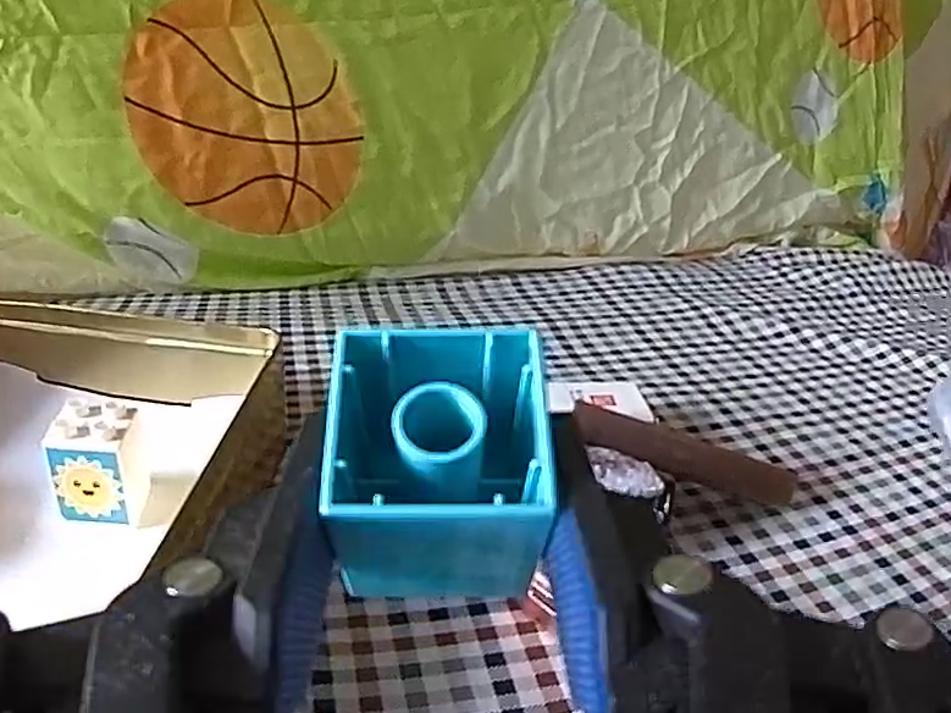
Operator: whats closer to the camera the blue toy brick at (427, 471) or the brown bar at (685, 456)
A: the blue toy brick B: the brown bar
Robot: A
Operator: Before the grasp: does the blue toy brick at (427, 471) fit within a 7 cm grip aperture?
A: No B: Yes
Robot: B
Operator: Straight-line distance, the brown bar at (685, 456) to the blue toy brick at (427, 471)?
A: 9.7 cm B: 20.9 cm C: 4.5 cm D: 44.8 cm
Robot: B
